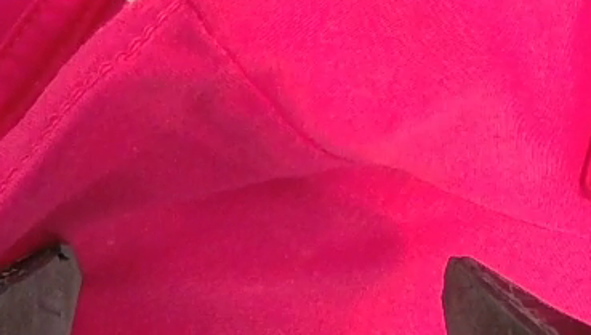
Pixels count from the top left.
(1) Along the viewing direction, how far away is point (191, 137)?
(A) 26.2 inches
(B) 15.9 inches
(C) 5.9 inches
(D) 9.7 inches
Solution: C
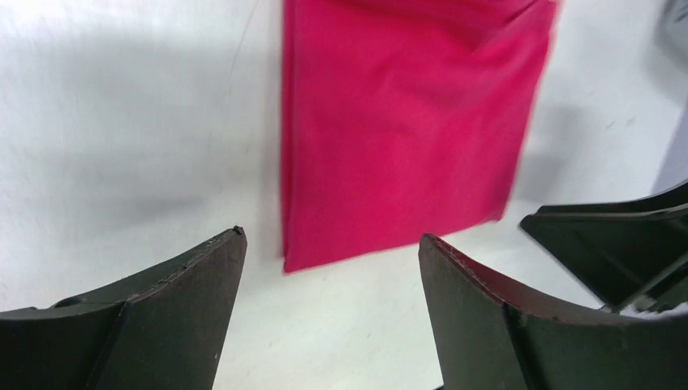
(2) Along the viewing direction, how far away is point (596, 35)?
(A) 3.3 inches
(B) 1.6 inches
(C) 13.8 inches
(D) 6.8 inches
Solution: C
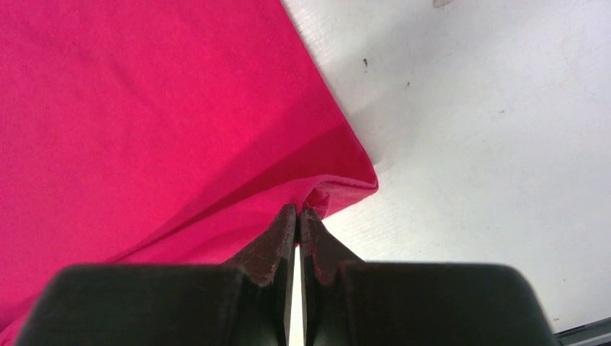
(3) Along the viewing direction, how far away is point (338, 124)?
(A) 14.0 inches
(B) 8.6 inches
(C) 22.6 inches
Solution: B
